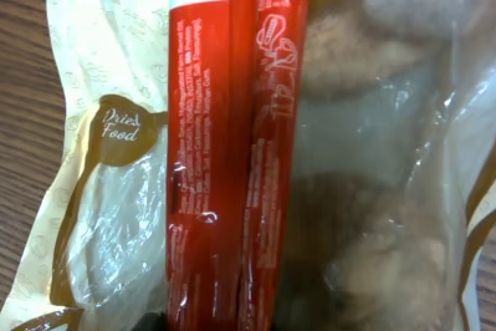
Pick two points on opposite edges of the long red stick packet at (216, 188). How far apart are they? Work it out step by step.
True size ≈ 1.5 cm
Edges: (168, 187), (245, 189)
Size in pixels = √((245 − 168)² + (189 − 187)²) = 77 px
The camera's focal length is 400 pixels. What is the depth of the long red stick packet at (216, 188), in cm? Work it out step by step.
Distance = focal length × true size / size in pixels = 400 × 1.5 / 77 = 7.8 cm
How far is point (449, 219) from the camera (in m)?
0.093
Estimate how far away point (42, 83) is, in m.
0.137
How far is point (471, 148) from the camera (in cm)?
9.3
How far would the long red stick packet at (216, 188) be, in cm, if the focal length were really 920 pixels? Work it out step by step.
Distance = focal length × true size / size in pixels = 920 × 1.5 / 77 = 17.9 cm
